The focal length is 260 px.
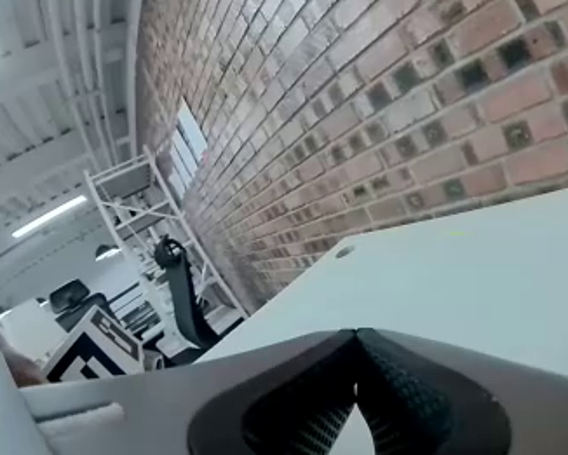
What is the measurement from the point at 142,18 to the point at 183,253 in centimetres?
148.1

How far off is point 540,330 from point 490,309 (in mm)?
64

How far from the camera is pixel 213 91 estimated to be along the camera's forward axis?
1.002 meters

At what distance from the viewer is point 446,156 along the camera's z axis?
1.369 feet

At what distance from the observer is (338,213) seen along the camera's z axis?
2.506 feet

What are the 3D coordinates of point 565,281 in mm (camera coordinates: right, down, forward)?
(268, 63, 164)

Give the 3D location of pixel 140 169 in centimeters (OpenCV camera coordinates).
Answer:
(-153.2, -57.0, 271.1)

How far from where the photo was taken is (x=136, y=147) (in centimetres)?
329.7

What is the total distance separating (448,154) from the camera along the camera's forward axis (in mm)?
412

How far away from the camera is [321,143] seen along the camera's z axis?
2.206ft

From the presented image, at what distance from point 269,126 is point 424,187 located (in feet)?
1.755

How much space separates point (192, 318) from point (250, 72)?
1235 mm

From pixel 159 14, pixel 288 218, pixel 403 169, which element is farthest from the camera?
pixel 159 14

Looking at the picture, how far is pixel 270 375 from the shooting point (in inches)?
3.05

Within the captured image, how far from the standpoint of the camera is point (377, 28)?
1.292 ft

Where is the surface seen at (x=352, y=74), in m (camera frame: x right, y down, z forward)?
(0.133, -0.326, 0.489)

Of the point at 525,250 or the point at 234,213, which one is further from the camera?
the point at 234,213

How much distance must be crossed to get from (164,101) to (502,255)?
74.03 inches

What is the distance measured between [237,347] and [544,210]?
59.1 centimetres

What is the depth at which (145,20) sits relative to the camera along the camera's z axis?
1.320m

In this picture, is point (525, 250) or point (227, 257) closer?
point (525, 250)

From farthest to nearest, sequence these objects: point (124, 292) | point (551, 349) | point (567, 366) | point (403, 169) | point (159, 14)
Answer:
point (124, 292)
point (159, 14)
point (403, 169)
point (551, 349)
point (567, 366)

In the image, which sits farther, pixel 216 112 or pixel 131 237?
pixel 131 237
